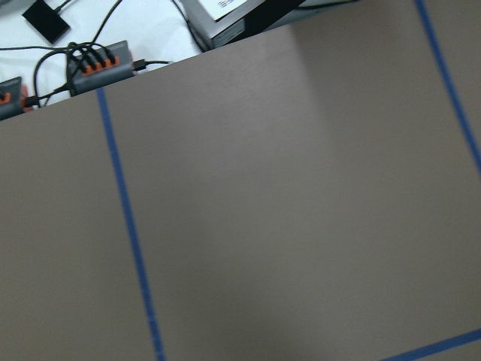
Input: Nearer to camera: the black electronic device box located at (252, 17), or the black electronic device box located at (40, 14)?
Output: black electronic device box located at (252, 17)
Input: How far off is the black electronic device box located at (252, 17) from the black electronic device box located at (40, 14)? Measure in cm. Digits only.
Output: 34.8
